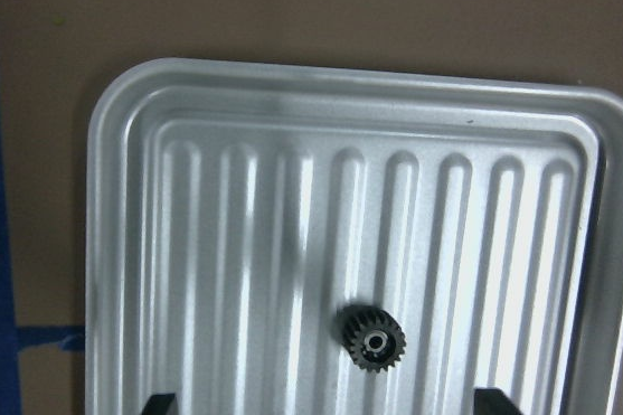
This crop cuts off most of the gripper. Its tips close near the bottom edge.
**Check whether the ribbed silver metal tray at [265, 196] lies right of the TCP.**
Nope.

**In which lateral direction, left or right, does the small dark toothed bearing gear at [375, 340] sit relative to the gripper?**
Right.

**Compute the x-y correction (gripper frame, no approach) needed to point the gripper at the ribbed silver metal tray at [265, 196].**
1.9cm left, 6.2cm up.

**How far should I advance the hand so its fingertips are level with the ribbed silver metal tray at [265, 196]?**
Roughly 3.8cm.

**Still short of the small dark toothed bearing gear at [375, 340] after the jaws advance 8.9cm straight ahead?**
Nope.

